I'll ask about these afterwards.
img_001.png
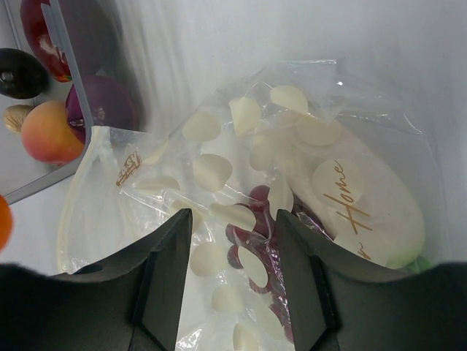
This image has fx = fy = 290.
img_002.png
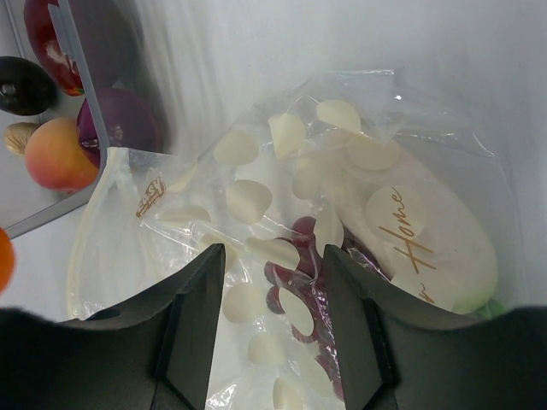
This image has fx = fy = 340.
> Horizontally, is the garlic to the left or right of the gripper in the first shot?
left
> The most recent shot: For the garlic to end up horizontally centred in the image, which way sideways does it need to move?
right
